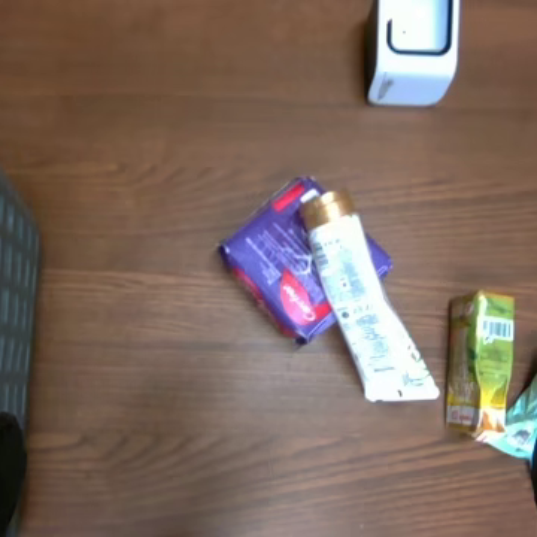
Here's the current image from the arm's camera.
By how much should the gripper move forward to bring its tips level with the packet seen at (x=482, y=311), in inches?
About 12.9 inches.
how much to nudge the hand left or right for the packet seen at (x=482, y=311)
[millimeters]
Right 204 millimeters.
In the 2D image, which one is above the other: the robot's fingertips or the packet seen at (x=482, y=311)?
The packet seen at (x=482, y=311).
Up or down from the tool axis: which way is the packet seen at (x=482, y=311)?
Down.
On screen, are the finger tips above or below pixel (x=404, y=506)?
Above.
